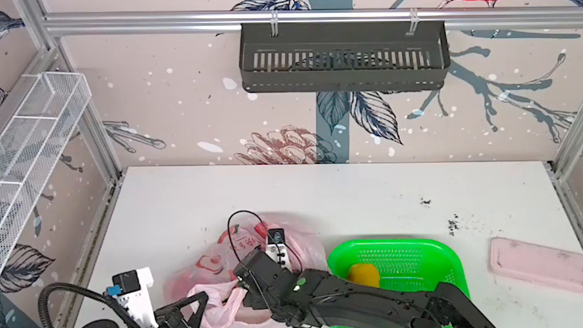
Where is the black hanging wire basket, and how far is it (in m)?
(275, 57), 0.974 m
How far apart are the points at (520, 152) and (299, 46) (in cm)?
66.9
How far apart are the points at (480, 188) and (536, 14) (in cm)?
43.4
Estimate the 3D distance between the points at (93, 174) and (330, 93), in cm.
65.4
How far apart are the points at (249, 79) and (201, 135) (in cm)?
34.4
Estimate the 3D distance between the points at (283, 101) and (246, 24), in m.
0.242
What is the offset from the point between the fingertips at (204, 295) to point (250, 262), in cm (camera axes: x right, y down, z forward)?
7.7, -5.6, -1.8
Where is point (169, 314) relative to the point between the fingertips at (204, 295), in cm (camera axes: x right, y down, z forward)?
-2.6, 0.8, -9.8
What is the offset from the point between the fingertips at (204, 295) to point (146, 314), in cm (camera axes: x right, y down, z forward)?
-6.4, 1.1, -8.5
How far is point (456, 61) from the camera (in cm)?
107.4
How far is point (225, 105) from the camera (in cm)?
115.4
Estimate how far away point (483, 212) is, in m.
1.153
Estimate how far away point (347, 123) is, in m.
1.208
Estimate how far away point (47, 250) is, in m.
1.000
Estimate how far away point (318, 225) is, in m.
1.125
